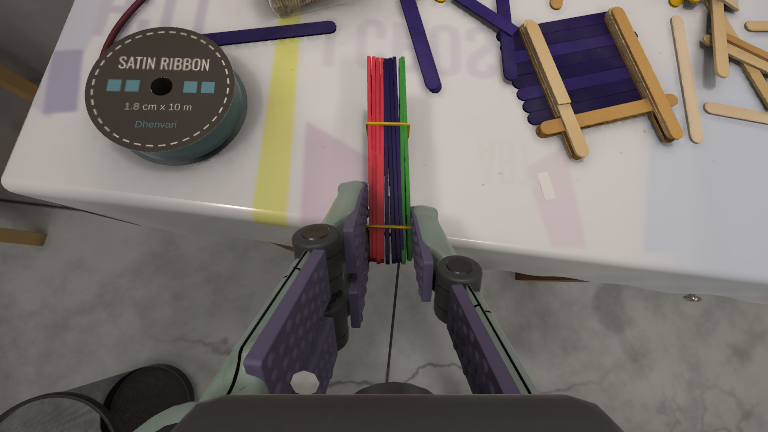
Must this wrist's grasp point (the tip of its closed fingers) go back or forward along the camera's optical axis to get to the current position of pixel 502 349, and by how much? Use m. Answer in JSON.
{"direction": "back", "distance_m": 0.063}

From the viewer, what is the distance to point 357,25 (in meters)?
0.220

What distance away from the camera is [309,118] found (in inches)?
7.93

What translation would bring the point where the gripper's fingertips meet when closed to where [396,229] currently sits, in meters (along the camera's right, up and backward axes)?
(0.003, 0.005, -0.006)

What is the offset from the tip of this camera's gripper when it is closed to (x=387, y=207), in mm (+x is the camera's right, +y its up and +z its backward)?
(-1, 15, -9)

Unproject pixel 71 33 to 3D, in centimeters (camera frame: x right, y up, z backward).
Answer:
(-21.3, 12.4, -20.1)

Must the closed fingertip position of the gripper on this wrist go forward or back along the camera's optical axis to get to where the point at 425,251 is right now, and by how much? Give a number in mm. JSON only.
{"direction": "back", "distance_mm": 25}

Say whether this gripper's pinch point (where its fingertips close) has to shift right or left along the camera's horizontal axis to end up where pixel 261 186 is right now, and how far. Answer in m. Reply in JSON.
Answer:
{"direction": "left", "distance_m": 0.081}

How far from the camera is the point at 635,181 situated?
0.690 ft

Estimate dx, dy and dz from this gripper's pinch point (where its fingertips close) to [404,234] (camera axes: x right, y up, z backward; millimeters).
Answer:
(7, 2, -5)

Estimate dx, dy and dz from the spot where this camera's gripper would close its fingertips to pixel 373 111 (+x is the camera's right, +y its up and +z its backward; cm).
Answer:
(-0.8, 6.5, -2.1)

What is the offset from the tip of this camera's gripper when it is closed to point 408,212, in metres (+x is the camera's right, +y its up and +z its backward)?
(0.009, 0.013, -0.008)

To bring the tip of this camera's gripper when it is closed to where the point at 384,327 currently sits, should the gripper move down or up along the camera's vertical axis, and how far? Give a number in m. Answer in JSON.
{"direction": "down", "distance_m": 0.321}

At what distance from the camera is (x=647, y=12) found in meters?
0.244

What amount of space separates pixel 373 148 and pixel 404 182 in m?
0.024

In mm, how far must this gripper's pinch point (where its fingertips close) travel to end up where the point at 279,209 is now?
89

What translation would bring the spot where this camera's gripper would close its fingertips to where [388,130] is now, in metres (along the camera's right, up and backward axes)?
(0.000, 0.055, -0.019)

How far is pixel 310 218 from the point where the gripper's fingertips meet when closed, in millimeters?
74

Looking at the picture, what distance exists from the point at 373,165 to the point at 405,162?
0.016 m

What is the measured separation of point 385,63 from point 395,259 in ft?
0.348
